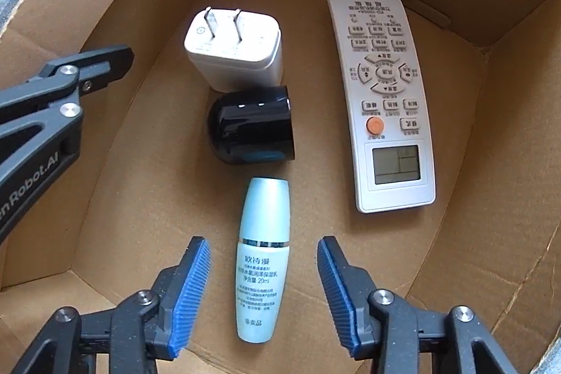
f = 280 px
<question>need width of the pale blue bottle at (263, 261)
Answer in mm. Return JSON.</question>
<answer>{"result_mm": 26}</answer>
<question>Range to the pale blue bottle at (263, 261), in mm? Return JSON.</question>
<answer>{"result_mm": 130}</answer>
